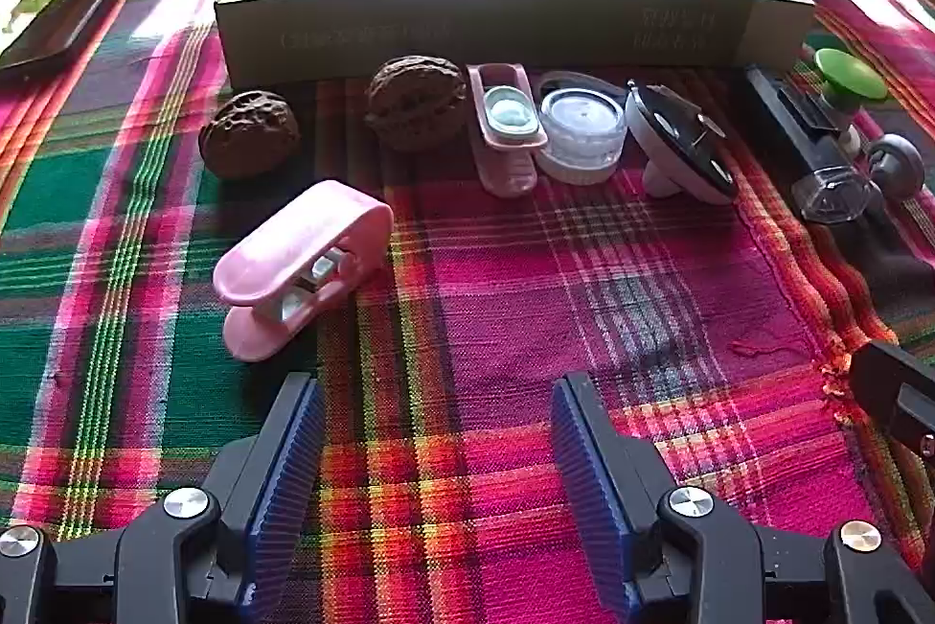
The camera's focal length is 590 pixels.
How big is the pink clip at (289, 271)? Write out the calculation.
Actual size ≈ 4.6 cm
Edges: (224, 324), (378, 200)
Size in pixels = √((378 - 224)² + (324 - 200)²) = 198 px
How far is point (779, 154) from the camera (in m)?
0.176
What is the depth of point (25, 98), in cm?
21.2
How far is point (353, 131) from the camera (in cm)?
18.8
